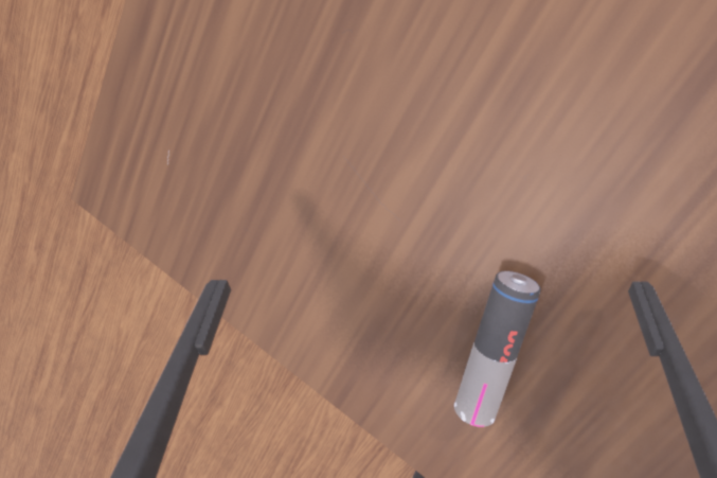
Would lining up on the battery mean heading right?

yes

Left/right offset of pixel (593,55) with respect to the end effector? In cm, please. Use a full sentence.

To line the gripper up with pixel (593,55), it needs to move 4.5 cm to the right.

Pixel (361,180) on the left side of the tool?

yes

Question for the scene: gripper goes 3 cm ahead in its facing direction — is pixel (361,180) still beyond it?

yes

Forward distance along the gripper's pointing direction, fingertips to pixel (593,55)? In cm, please. Use a full sentence.

Moving straight along its axis, the tool tip reaches the level of pixel (593,55) after 4.4 cm.

2 cm forward along the gripper axis — would that still leave it short of pixel (418,234)?

yes

Is pixel (418,234) left or right of the gripper, and by how much? In cm, please. Use a full sentence.

With respect to the gripper tips, the lateral displacement of pixel (418,234) is 0.4 cm to the left.

